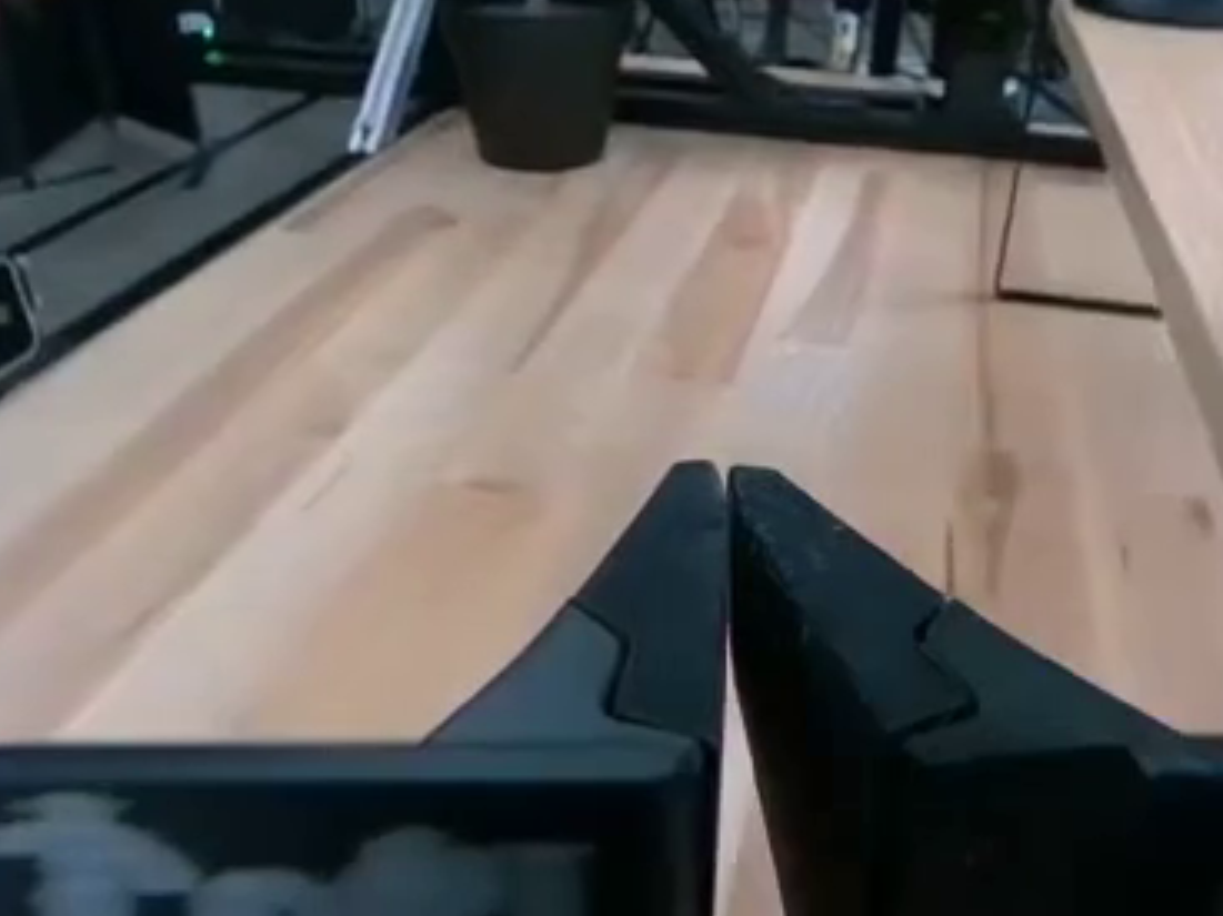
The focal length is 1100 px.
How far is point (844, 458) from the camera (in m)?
0.401
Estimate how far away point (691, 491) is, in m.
0.099
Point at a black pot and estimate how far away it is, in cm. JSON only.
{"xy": [538, 58], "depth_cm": 62.1}
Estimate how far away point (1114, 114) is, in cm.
28.5
